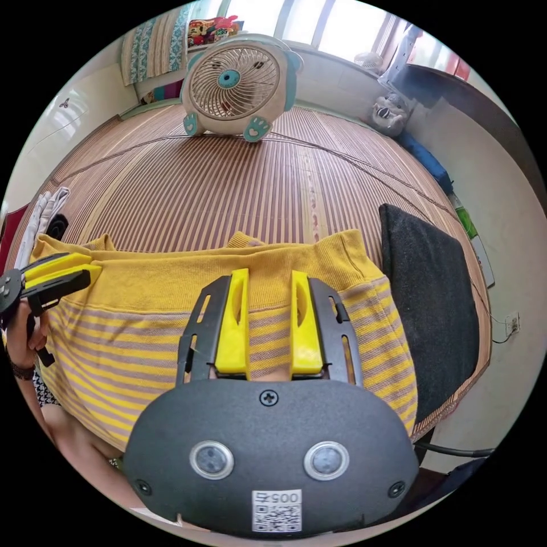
More than 0.7 m between the camera and the spot at pixel (x=245, y=141)? (yes/no)
No
More than 0.1 m between the camera and the spot at pixel (x=188, y=233)? (yes/no)
Yes
More than 0.1 m between the camera and the spot at pixel (x=162, y=198)? (yes/no)
Yes
More than 0.8 m between the camera and the spot at pixel (x=404, y=195)? (yes/no)
No
More than 0.7 m between the camera and the spot at pixel (x=271, y=196)? (yes/no)
No
More than 0.8 m between the camera and the spot at pixel (x=329, y=172)? (yes/no)
No
